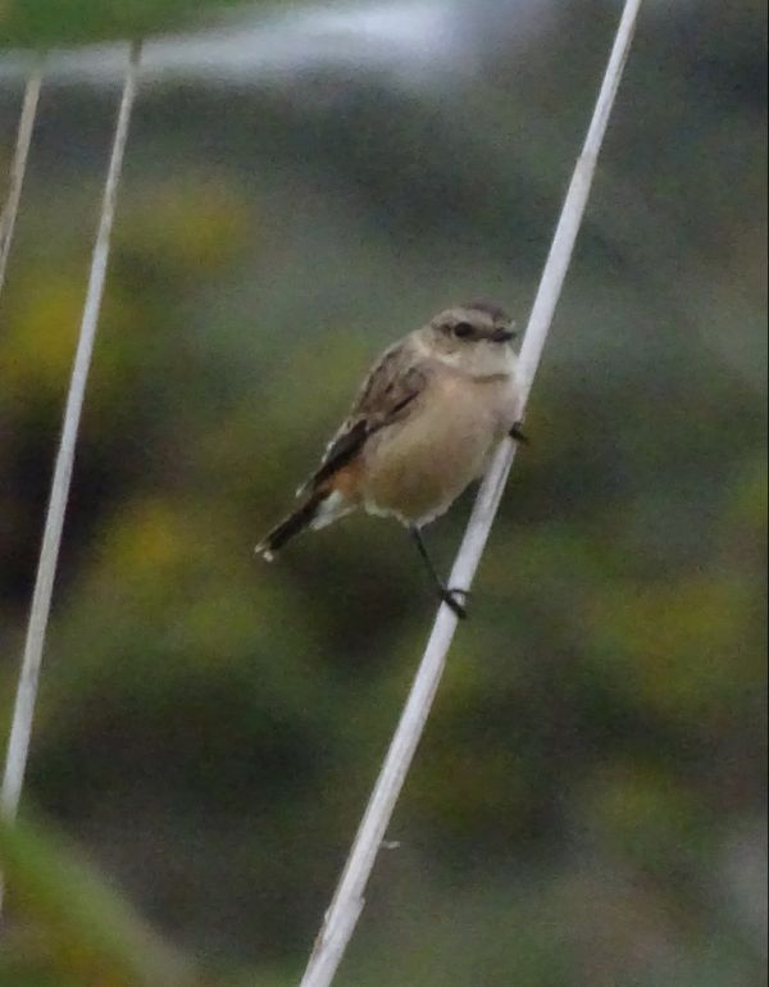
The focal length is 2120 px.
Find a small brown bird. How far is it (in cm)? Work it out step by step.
Pixel: (418, 430)
Edges: (269, 560), (508, 319)
Size in pixels = √((508 − 269)² + (560 − 319)²) = 339 px
True size ≈ 11.2 cm
Depth = focal length × true size / size in pixels = 2120 × 11.2 / 339 = 70.0 cm
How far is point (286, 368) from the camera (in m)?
0.803
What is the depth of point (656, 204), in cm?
88.9
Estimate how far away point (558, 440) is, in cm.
89.3
